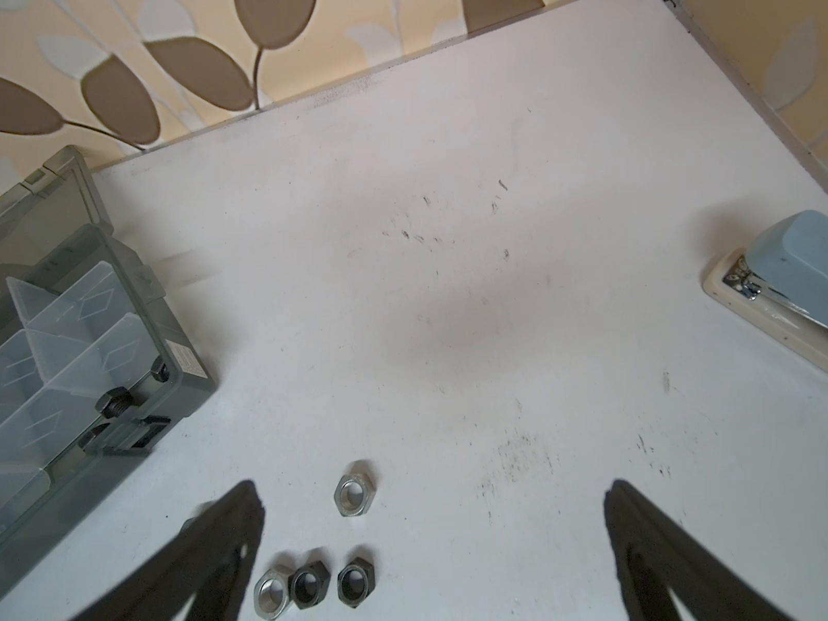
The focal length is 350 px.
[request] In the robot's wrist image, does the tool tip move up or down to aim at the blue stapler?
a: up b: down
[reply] a
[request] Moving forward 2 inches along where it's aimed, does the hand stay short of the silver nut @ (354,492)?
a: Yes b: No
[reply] a
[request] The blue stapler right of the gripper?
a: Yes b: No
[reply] a
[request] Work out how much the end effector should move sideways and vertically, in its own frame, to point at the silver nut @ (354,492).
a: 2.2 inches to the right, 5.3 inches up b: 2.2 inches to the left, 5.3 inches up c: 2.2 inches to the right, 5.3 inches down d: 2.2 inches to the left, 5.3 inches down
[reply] d
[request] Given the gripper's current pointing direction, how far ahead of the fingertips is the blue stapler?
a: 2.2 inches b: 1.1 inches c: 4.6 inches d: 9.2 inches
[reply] c
